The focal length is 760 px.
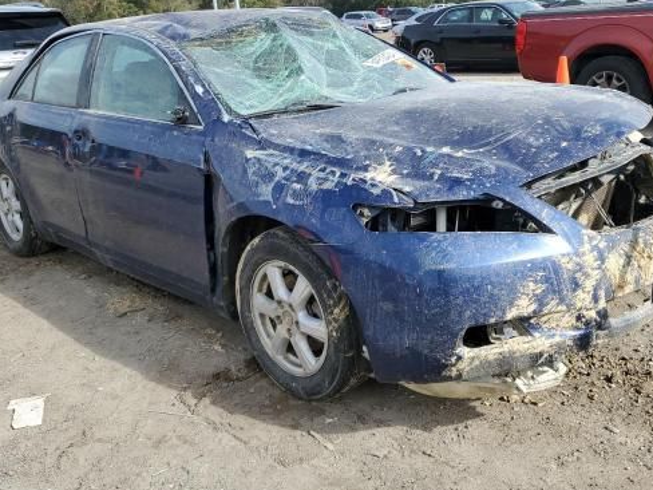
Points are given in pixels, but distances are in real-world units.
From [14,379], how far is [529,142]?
272cm

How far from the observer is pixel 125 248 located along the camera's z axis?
4186 mm

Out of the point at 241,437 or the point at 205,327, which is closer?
the point at 241,437

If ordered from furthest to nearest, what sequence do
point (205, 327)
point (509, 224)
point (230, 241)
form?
point (205, 327)
point (230, 241)
point (509, 224)

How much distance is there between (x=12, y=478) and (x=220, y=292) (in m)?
1.17

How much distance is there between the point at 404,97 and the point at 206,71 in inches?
40.2

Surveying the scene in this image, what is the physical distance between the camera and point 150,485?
9.38 feet

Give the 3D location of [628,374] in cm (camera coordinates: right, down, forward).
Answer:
(133, 57, 330)

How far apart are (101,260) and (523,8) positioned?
504 inches

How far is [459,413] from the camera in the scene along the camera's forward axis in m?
3.15

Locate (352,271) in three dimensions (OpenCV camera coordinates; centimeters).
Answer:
(10, 10, 281)

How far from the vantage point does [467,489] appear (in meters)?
2.66

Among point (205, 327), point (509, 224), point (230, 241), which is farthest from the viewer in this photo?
point (205, 327)

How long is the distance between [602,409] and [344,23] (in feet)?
9.42

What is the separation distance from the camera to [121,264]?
14.2 feet

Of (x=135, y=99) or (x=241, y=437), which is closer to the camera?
(x=241, y=437)

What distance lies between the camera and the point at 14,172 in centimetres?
520

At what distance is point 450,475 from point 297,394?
78cm

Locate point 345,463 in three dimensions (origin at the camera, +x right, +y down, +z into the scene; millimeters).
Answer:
(74, 832, 2869)

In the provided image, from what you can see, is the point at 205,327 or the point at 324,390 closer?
the point at 324,390

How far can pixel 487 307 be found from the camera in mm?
2673

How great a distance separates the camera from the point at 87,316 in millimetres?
4501

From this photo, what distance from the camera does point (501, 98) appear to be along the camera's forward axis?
3.65 metres
